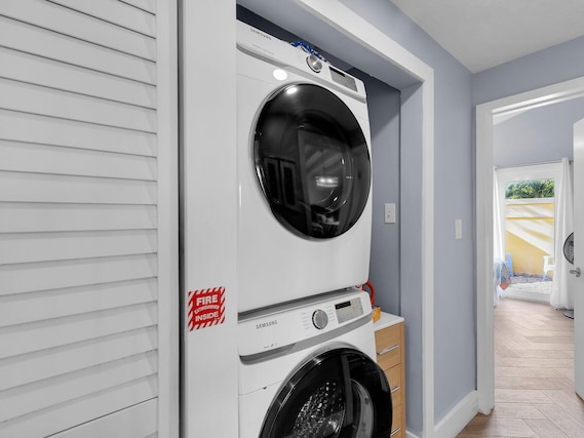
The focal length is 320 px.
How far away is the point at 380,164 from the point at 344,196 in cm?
94

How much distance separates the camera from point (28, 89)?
0.51 meters

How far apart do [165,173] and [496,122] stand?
608cm

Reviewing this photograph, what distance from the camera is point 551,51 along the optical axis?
1.89m

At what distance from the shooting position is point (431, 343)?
1.73 metres

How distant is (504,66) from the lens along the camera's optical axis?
209 centimetres

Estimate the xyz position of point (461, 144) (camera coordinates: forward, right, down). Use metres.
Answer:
(2.09, 1.14, -0.50)

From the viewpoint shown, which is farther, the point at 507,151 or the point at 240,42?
the point at 507,151

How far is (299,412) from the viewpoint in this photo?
0.97 meters

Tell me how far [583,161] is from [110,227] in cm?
297

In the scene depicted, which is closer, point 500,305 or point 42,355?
point 42,355

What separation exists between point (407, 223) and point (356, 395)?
968 millimetres

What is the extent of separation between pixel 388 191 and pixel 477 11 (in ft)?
3.31

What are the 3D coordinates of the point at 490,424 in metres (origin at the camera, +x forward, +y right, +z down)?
(2.02, 1.29, 1.34)

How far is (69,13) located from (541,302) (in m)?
6.20

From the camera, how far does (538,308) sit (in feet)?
14.8

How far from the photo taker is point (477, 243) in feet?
7.12

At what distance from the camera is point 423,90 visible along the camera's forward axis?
5.60 ft

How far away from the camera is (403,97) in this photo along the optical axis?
5.86ft

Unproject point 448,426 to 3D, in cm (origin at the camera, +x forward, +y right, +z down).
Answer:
(186, 93, 123)

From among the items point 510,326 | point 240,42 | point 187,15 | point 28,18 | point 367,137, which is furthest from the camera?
point 510,326

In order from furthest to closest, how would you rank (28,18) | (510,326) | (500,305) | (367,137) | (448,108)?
(500,305) > (510,326) > (448,108) > (367,137) > (28,18)

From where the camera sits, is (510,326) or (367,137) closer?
(367,137)
